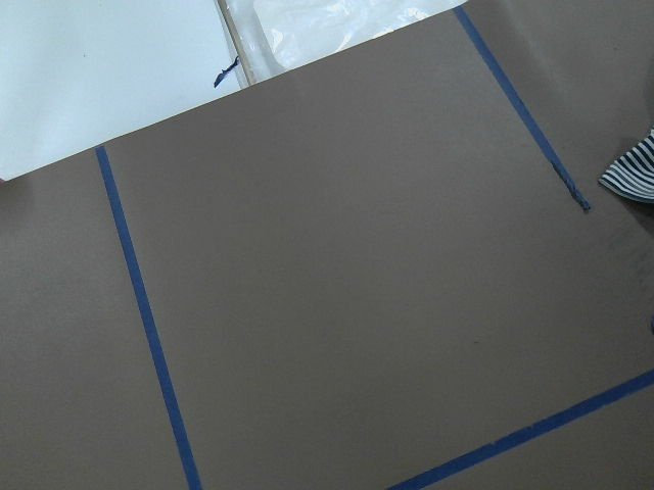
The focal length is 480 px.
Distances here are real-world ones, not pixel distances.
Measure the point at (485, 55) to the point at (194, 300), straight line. 37.9 cm
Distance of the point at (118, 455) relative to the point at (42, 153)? 40.2 cm
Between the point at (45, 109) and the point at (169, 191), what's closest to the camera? the point at (169, 191)
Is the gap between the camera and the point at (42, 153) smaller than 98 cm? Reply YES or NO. YES
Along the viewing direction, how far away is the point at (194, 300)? 43.2 cm
